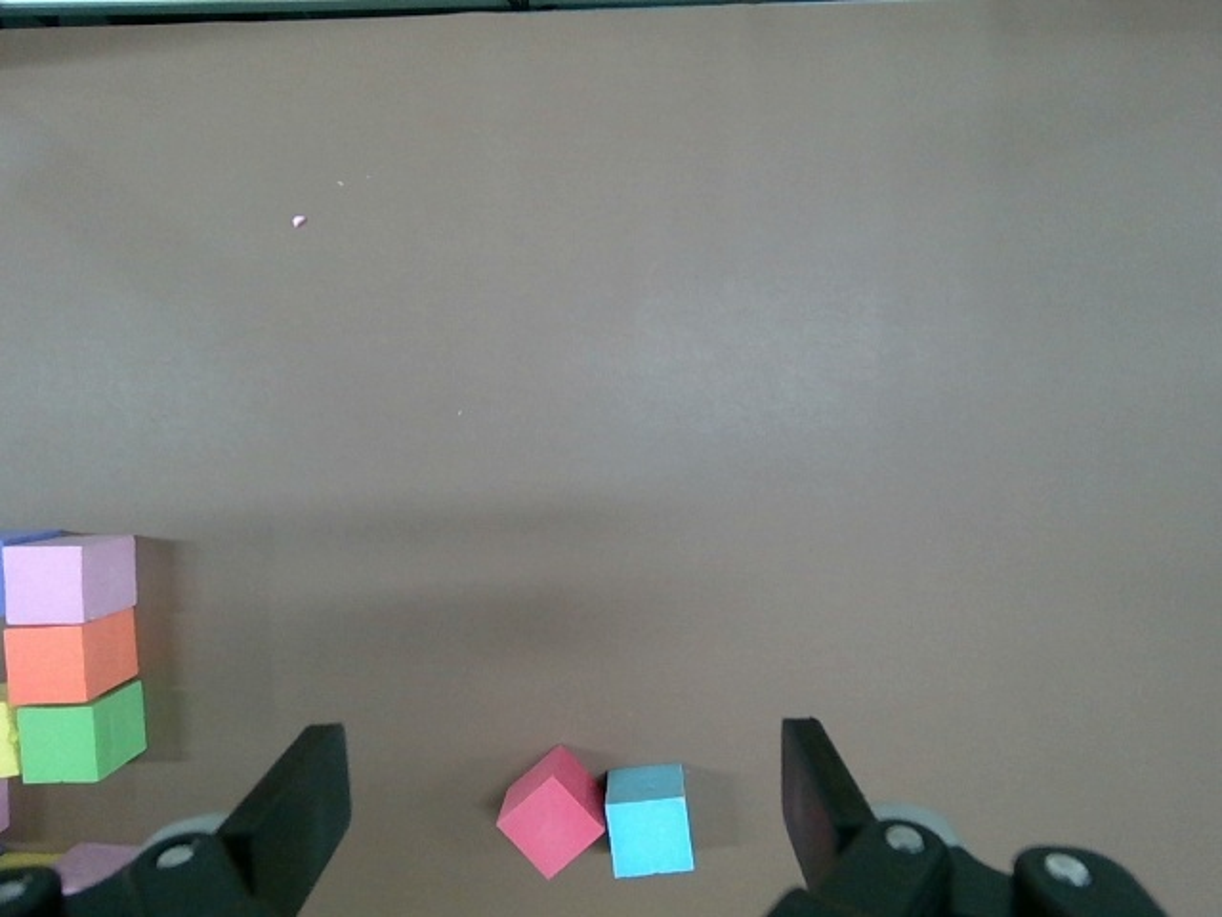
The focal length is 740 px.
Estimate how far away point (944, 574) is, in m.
0.595
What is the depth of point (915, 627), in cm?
59.8
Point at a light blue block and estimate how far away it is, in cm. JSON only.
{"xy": [652, 822], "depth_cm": 56.0}
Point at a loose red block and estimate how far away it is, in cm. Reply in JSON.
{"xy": [554, 809], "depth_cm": 55.8}
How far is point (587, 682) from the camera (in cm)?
60.7
